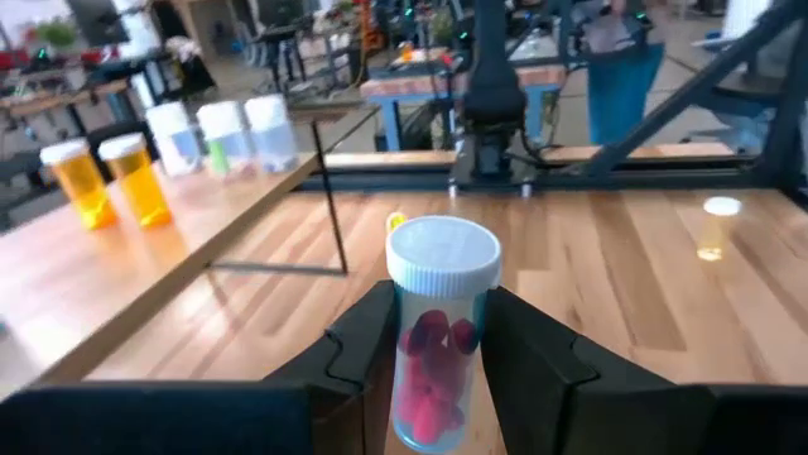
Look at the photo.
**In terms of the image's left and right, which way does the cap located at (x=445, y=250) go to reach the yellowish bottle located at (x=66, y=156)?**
left

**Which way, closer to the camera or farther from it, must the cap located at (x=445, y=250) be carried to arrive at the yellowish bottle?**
farther

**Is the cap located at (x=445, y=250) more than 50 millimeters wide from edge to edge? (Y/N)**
N

